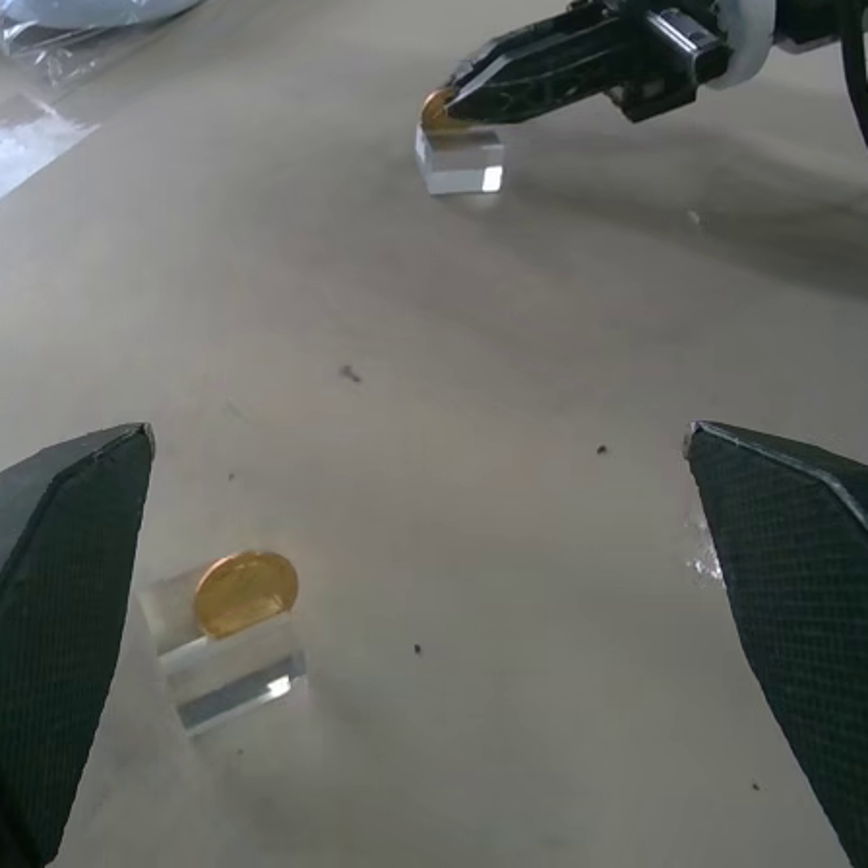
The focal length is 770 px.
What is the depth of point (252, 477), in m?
0.22
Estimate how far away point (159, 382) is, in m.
0.24
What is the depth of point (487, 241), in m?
0.30
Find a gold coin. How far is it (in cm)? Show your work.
Location: (248, 588)
Edges: (193, 611), (293, 568)
Span in the image = sqrt((293 - 193)^2 + (611 - 568)^2) = 109 px
True span: about 2.3 cm
Depth = focal length * true span / span in the image = 770 * 2.3 / 109 = 16.2 cm
